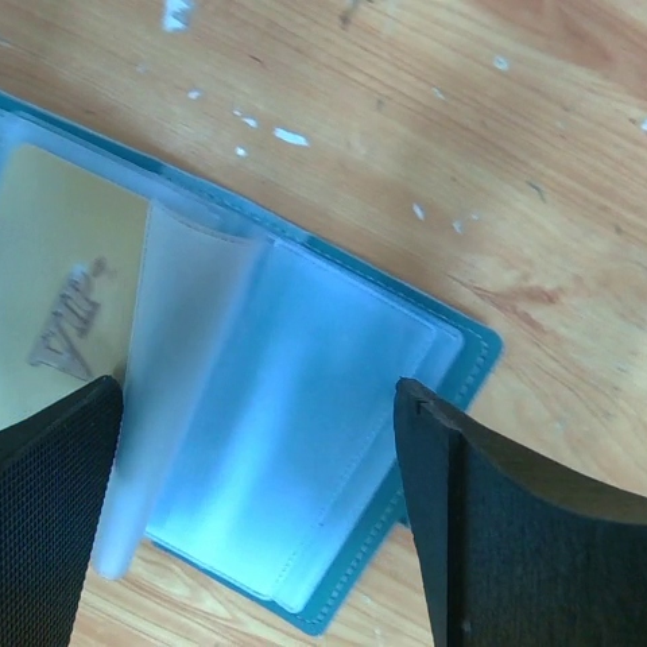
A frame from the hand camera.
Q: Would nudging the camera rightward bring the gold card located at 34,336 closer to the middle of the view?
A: no
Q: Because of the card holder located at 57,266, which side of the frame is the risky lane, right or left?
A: left
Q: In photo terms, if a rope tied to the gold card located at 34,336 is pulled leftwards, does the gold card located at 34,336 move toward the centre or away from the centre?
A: away from the centre
